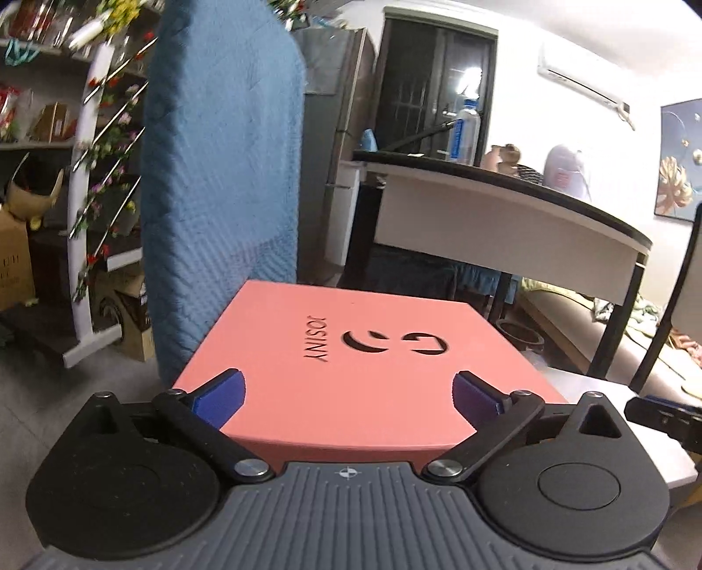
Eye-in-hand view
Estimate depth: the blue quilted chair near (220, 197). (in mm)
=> Estimated at 310mm.
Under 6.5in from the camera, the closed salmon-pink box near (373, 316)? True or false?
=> false
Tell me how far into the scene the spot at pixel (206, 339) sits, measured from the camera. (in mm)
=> 282mm.
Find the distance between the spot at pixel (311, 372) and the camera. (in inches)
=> Estimated at 10.2in.
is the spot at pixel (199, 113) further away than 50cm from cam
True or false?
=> false
